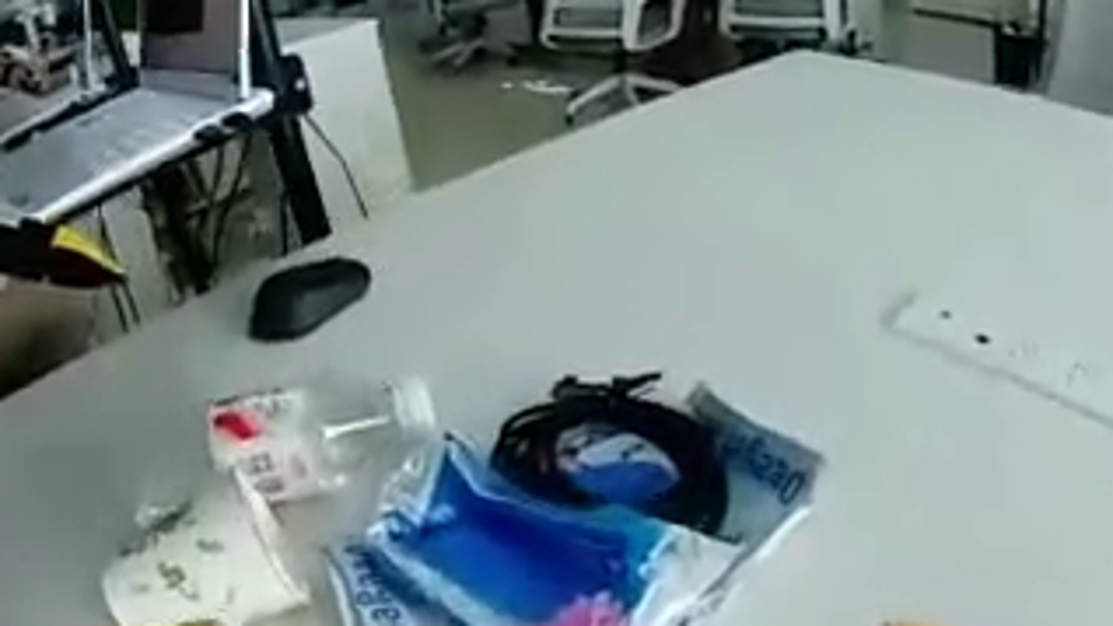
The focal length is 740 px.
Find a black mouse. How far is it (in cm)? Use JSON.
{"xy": [302, 295], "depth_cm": 51.6}
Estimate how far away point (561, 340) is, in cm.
46.2
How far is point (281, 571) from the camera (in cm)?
27.4
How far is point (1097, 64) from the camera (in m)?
1.104
